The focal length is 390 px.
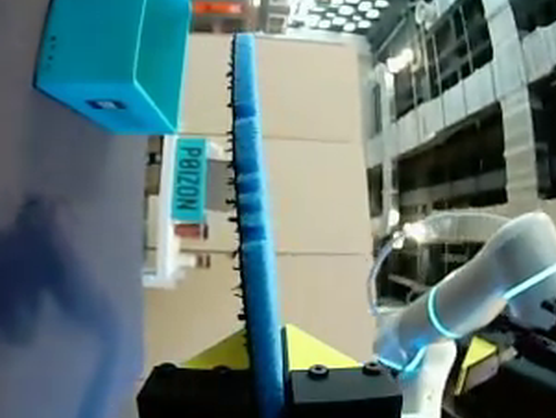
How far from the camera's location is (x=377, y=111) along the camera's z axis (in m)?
7.950

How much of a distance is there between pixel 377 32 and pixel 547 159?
5.091 metres

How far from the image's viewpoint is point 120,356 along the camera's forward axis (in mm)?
834

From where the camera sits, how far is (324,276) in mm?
2377

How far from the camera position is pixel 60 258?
52.6 centimetres

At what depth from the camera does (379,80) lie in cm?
795.2

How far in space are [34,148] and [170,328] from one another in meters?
1.910

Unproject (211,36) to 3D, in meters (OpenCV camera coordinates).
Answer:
(-0.501, -1.290, 2.699)

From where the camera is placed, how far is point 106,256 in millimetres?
748

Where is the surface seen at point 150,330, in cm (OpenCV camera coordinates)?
(-74.1, 71.9, 213.4)

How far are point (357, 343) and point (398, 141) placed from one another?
5.919 m

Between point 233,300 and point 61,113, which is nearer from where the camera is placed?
point 61,113

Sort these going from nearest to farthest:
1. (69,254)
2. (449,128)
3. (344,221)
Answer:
(69,254)
(344,221)
(449,128)

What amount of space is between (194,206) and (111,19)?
146.0 centimetres

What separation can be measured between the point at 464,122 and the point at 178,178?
17.288 ft

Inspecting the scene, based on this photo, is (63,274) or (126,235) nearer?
(63,274)

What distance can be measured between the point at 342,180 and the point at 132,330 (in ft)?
6.320

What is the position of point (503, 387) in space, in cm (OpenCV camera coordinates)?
(310.7, 253.9, 437.1)

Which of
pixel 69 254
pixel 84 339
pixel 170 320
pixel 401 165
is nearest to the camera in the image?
pixel 69 254

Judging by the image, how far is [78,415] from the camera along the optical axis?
1.800 ft

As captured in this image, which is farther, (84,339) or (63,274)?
(84,339)

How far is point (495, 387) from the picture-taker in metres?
4.520

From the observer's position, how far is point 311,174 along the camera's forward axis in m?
2.597
